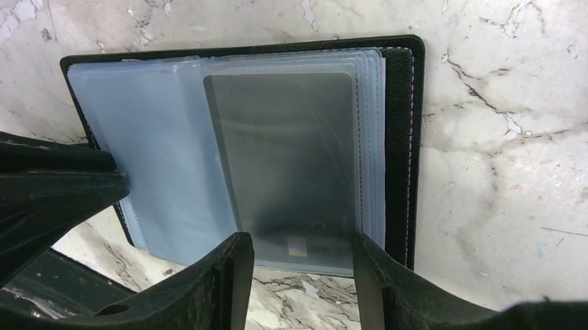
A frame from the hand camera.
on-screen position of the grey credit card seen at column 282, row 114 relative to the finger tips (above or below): above
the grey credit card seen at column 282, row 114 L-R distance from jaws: 0.7 cm to the left
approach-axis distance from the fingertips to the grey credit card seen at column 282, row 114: 2.8 cm
